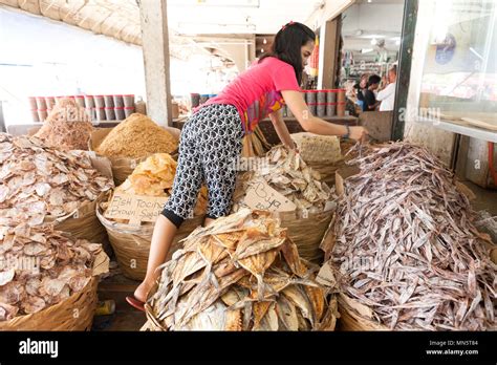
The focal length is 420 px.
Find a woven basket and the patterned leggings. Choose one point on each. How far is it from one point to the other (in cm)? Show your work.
Woven basket: pixel (139, 243), depth ≈ 198.8 cm
Patterned leggings: pixel (207, 163), depth ≈ 193.3 cm
Difference in the image plane ≈ 49.6 cm
Depth difference = 198.8 − 193.3 = 5.5 cm
Distance = √(difference in the image plane² + depth difference²) = √(49.6² + 5.5²) = 49.9 cm
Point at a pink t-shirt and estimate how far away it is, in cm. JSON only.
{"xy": [258, 90], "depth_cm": 198.9}
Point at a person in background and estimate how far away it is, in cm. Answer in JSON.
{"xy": [229, 133], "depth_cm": 191.7}
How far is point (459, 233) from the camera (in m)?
1.64
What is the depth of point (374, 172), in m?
1.84
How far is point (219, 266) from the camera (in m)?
1.45
